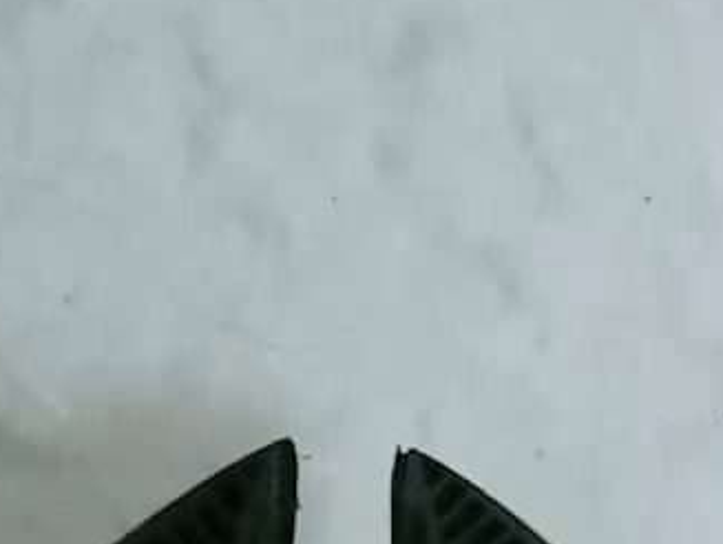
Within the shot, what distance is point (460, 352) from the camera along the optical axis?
0.528 feet

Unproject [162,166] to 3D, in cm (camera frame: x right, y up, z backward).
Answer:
(-3.2, 1.7, -16.5)

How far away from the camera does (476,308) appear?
16.4 centimetres

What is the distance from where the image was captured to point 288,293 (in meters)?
0.161

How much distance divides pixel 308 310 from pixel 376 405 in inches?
0.74

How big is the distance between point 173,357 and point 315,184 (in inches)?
1.46

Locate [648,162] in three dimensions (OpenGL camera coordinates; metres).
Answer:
(0.050, 0.019, -0.177)

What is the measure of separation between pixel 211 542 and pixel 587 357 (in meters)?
0.075

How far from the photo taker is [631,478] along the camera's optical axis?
0.520 ft

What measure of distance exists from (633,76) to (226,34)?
7.2 cm

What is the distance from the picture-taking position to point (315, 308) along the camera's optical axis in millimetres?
160

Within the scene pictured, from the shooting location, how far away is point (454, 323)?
16.2 cm

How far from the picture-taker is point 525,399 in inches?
6.31

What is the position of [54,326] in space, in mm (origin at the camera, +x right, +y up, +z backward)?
(-47, -8, -155)

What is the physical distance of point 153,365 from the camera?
0.155 meters

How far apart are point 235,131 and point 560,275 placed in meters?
0.059

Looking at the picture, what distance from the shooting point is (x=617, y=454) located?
160 millimetres

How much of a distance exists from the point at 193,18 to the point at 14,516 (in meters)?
0.087
